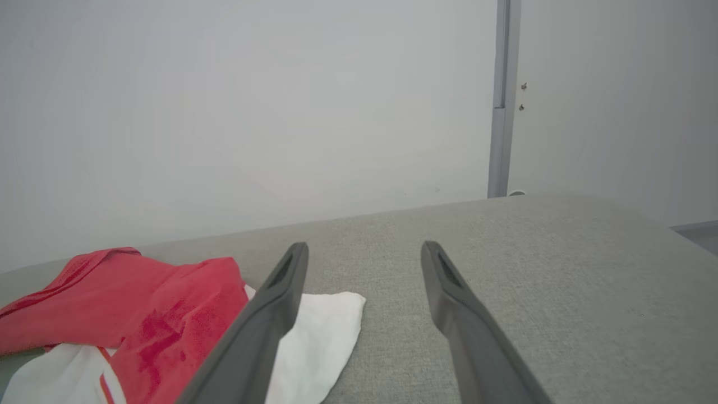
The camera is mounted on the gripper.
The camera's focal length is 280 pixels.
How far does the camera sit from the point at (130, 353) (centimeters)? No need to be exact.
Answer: 19
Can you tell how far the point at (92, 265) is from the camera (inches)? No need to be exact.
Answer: 13
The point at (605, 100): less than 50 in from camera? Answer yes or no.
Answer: yes
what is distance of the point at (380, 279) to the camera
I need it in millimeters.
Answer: 266
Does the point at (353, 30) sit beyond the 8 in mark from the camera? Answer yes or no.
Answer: yes
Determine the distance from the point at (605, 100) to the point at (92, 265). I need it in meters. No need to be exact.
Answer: 0.89
